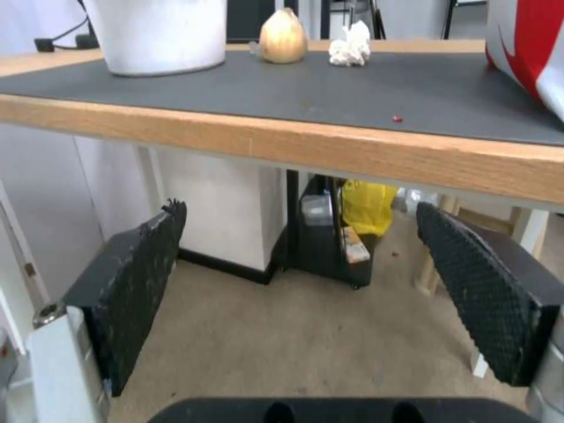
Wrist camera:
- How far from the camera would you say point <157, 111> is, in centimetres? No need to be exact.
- About 30 centimetres
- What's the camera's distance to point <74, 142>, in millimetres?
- About 1294 millimetres
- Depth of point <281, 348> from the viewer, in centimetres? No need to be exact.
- About 103 centimetres
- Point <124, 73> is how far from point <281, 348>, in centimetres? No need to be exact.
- About 84 centimetres
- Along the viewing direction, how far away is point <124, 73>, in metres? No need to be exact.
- About 0.43 metres
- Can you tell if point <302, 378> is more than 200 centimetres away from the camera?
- Nope
